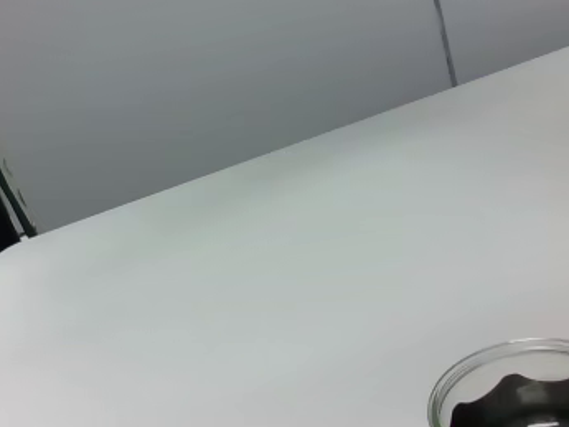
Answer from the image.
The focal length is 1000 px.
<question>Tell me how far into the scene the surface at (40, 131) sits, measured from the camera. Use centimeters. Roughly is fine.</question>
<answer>82 centimeters from the camera.</answer>
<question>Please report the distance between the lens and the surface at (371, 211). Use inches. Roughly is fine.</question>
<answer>Roughly 24 inches.</answer>
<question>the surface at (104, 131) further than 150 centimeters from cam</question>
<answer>Nope.</answer>
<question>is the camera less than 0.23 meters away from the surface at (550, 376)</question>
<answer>Nope.</answer>
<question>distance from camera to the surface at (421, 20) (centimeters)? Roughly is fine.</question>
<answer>Approximately 79 centimeters.</answer>
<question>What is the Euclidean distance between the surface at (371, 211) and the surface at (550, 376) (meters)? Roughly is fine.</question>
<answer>Straight line: 0.22 meters.</answer>
